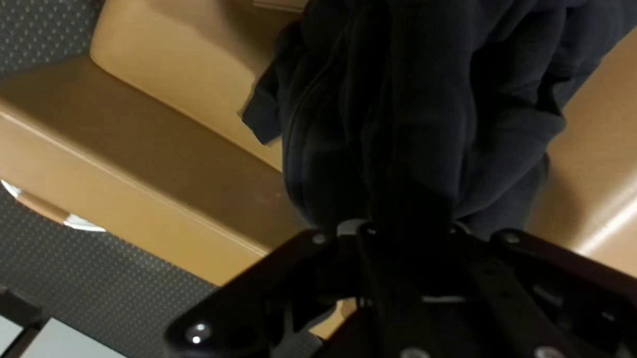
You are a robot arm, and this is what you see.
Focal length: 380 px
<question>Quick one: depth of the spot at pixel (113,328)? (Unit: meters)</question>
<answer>about 1.47 m</answer>
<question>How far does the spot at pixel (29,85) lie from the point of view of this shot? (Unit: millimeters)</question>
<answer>about 516 mm</answer>
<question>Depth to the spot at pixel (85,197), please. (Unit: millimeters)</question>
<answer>about 507 mm</answer>
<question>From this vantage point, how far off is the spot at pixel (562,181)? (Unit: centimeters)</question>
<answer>about 37 cm</answer>
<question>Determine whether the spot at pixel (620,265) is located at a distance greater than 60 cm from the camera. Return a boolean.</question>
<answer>false</answer>
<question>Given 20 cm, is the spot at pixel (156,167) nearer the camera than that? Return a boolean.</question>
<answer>false</answer>
